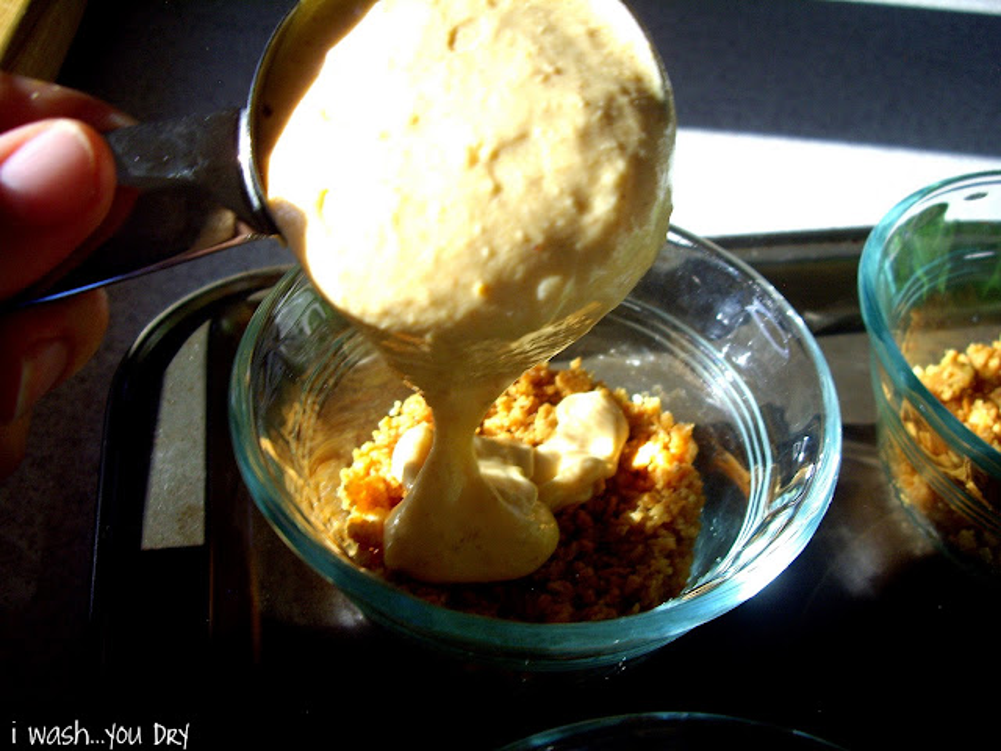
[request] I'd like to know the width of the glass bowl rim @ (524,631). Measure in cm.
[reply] 9.7 cm
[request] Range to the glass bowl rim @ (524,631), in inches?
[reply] 9.0 in
